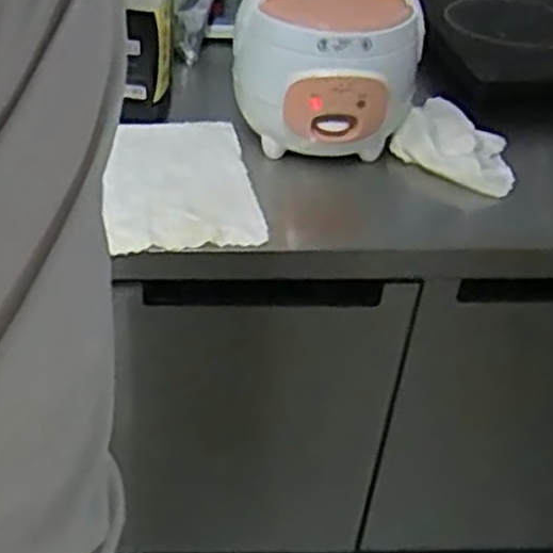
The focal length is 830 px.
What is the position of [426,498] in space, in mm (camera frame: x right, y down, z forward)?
(209, 313, 1268)

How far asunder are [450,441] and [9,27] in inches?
44.07

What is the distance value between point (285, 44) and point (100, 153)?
2.694ft

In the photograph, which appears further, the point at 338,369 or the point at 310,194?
the point at 338,369

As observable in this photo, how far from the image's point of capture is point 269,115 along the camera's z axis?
3.503ft

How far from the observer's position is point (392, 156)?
1.15 meters

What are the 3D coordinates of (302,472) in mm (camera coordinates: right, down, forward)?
(35, 298, 1334)

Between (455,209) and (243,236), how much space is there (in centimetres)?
30.0

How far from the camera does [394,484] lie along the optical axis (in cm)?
126.9

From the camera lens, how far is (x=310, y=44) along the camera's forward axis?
99.1cm

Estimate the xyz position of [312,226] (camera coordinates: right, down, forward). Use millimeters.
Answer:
(47, -70, 1146)

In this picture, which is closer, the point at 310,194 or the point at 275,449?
the point at 310,194

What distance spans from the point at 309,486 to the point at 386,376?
23.8 centimetres

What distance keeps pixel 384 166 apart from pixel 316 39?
24.2 centimetres

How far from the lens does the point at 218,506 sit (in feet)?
4.60

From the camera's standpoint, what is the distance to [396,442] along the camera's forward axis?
48.96 inches

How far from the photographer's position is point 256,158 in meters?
1.18

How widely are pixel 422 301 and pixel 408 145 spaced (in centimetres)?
20.7

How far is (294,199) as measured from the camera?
1.16 meters

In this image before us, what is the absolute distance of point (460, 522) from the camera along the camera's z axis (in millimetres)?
1280

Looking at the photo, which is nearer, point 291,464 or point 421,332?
point 421,332
